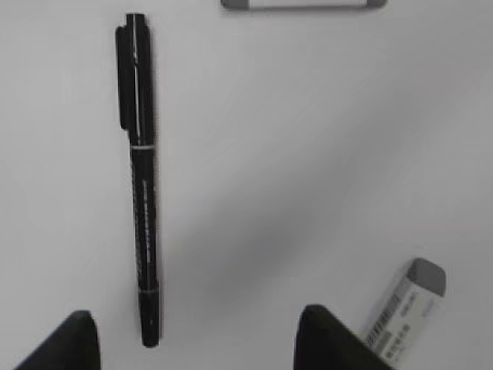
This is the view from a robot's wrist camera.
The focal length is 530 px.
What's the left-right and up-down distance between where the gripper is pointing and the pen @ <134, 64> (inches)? left 0.9 inches, then up 2.0 inches
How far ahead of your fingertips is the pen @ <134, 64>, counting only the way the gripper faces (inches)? approximately 4.3 inches
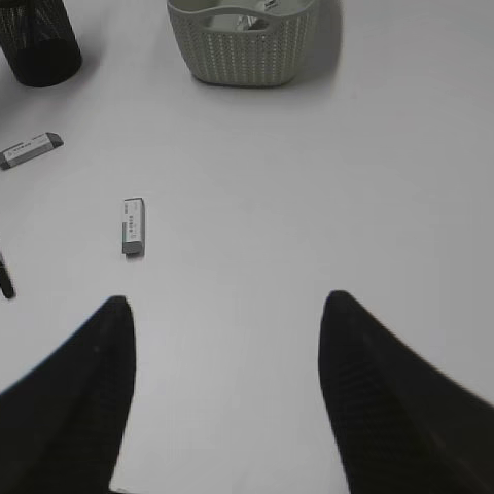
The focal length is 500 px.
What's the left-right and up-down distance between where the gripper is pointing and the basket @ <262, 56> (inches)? right 1.6 inches, then up 0.9 inches
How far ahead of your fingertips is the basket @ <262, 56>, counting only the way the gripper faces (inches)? approximately 16.1 inches
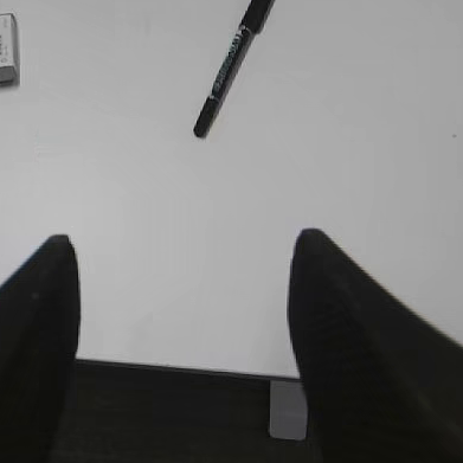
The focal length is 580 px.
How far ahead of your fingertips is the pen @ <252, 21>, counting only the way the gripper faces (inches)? approximately 12.1 inches
